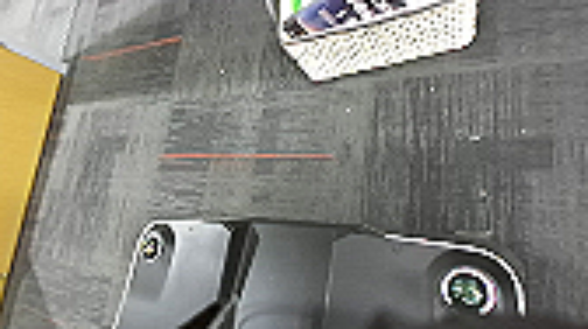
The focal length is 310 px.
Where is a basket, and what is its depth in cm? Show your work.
Location: (383, 29)
Opposite edges: (281, 40), (470, 40)
Size in the image = 470 - 281 = 189 px
True size: about 40.9 cm
Distance = focal length * true size / size in the image = 310 * 40.9 / 189 = 67.1 cm
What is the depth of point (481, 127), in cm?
63.9
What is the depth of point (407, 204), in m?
0.67
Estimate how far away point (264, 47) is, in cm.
94.7
